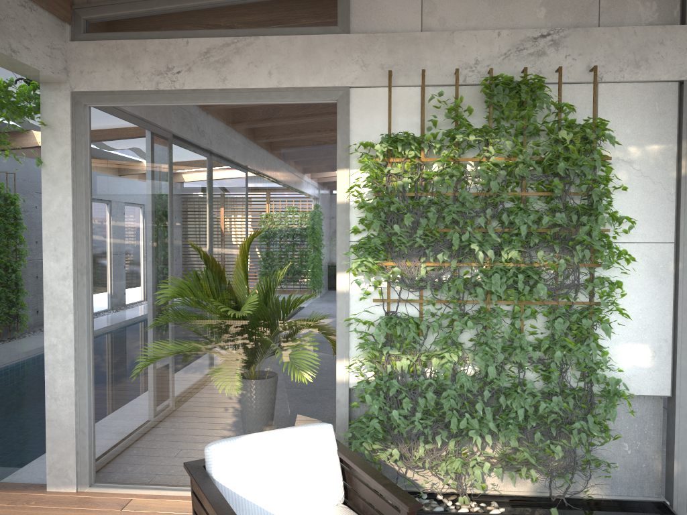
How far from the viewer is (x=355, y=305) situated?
12.4 ft

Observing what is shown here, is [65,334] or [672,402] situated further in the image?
[65,334]

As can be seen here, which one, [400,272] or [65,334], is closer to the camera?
[400,272]

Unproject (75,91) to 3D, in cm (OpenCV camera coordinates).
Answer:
(-174, -108, 387)

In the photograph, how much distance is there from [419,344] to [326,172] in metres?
1.23

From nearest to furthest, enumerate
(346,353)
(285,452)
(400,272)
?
(285,452), (400,272), (346,353)

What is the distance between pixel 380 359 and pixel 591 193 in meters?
1.57

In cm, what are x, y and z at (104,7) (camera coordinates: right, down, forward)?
(-154, -162, 385)

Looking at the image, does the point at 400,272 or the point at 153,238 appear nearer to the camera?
the point at 400,272

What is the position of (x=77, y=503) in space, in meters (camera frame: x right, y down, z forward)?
(-1.70, 1.57, 3.81)

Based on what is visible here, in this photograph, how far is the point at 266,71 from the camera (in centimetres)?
375

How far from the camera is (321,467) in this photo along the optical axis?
9.59 ft

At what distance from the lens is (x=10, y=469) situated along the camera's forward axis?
15.0 ft

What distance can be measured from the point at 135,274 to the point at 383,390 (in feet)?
5.87

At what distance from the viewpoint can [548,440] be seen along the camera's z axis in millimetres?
3478

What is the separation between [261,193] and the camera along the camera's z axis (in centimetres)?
384

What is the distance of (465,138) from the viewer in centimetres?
342

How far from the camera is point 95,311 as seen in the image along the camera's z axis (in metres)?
3.97

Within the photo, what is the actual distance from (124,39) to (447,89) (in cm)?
210

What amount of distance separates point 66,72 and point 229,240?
1519 millimetres

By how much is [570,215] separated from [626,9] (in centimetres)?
131

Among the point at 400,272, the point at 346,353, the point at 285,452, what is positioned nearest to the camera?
the point at 285,452

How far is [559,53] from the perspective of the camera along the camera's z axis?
3586 millimetres
